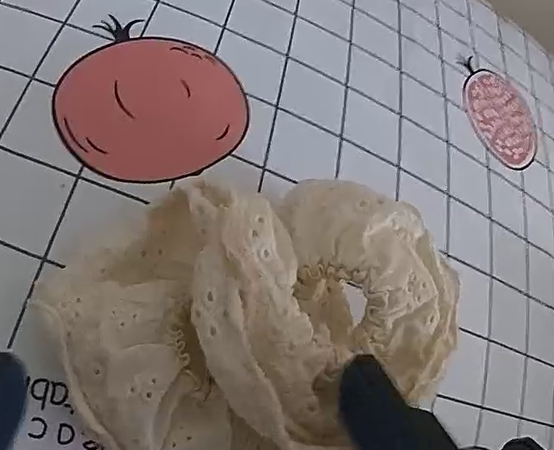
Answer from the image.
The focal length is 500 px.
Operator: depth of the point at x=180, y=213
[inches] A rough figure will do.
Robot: 5 inches
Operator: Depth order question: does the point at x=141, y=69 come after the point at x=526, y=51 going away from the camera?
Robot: nope
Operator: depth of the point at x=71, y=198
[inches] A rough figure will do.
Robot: 5 inches
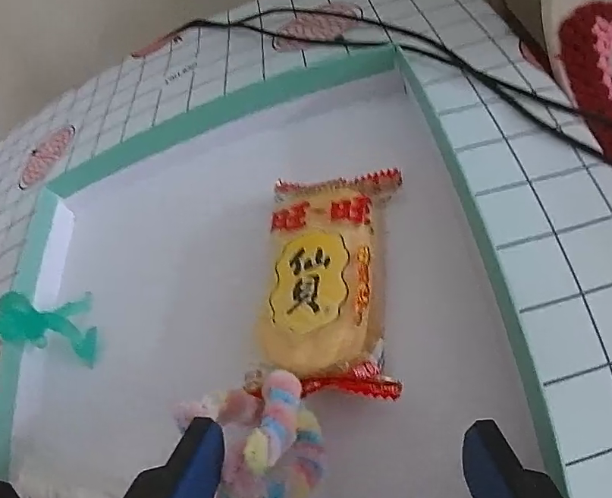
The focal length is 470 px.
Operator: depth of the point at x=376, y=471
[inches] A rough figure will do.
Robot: 5 inches
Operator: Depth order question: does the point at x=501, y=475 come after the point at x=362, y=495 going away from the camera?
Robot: nope
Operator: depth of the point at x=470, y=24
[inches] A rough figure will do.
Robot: 10 inches
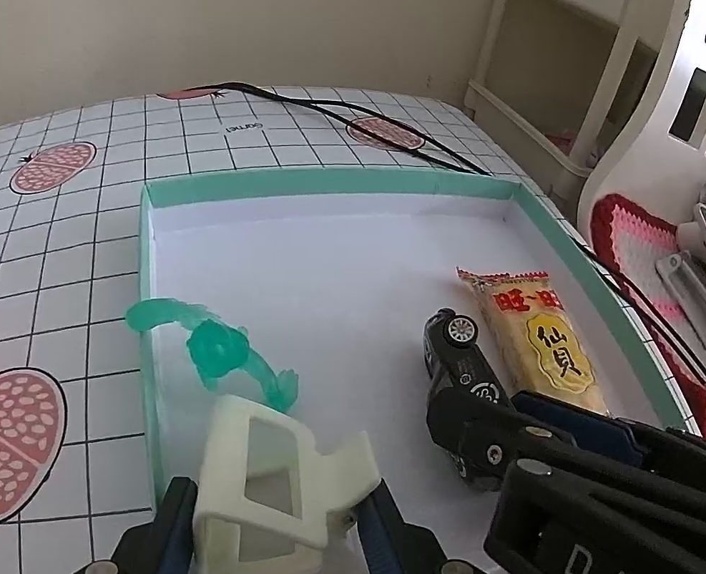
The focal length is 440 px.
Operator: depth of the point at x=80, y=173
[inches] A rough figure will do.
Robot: 10 inches
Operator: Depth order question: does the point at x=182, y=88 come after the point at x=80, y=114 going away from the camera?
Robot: yep
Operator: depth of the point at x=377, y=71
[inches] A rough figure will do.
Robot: 19 inches
